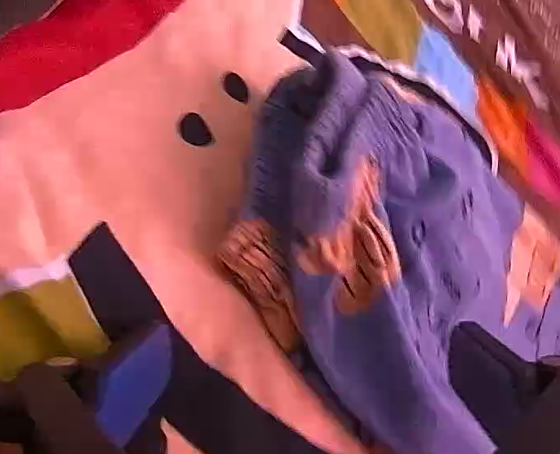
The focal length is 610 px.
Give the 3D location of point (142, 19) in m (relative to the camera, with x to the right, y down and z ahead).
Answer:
(-0.056, -0.082, 0.230)

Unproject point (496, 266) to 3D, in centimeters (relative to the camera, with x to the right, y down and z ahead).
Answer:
(9.4, 1.8, 25.5)

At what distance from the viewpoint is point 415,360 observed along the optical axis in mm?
179

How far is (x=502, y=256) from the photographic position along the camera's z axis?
0.875 ft

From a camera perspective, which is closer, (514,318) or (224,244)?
(224,244)

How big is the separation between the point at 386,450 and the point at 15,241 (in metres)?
0.12

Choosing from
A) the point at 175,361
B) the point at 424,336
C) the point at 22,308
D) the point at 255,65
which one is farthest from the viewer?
the point at 255,65

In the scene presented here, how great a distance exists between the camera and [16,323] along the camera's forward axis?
13.6cm

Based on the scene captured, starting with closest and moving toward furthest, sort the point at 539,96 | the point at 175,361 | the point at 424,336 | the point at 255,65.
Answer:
the point at 175,361
the point at 424,336
the point at 255,65
the point at 539,96

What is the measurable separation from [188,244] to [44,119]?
5.9 cm

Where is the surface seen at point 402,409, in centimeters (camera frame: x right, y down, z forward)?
(3.7, 5.6, 17.8)

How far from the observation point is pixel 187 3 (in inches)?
9.89

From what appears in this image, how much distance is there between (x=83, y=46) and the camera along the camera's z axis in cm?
20.7

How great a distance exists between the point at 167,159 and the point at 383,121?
7.8cm

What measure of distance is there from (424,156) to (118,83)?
116 millimetres

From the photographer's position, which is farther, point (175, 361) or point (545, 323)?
point (545, 323)

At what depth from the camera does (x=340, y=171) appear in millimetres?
195

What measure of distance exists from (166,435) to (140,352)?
0.04 m

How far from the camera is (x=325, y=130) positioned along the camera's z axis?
20.2 cm

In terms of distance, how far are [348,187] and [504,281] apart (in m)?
0.11

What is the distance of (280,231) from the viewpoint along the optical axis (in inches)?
7.52

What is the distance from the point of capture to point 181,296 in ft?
0.56

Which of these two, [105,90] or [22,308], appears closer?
[22,308]
